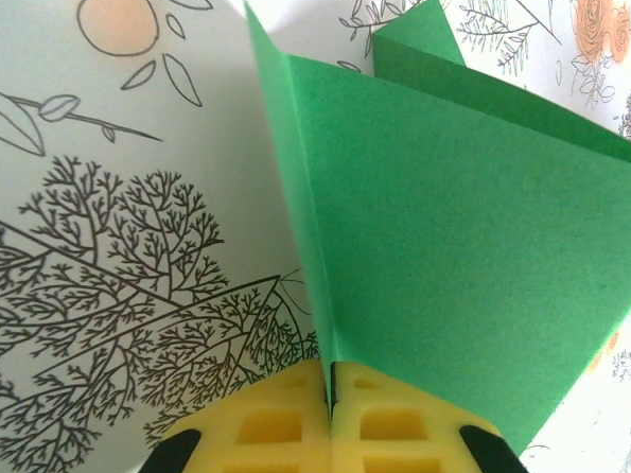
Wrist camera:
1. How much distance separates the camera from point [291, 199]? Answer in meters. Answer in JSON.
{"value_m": 0.090}
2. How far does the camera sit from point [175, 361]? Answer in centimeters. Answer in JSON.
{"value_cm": 8.6}
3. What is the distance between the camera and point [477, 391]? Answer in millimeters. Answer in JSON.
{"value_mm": 98}
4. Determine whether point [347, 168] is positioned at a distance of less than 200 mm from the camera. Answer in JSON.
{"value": true}
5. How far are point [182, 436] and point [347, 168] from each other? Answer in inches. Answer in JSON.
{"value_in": 2.3}
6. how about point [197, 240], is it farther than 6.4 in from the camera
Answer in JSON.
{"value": false}
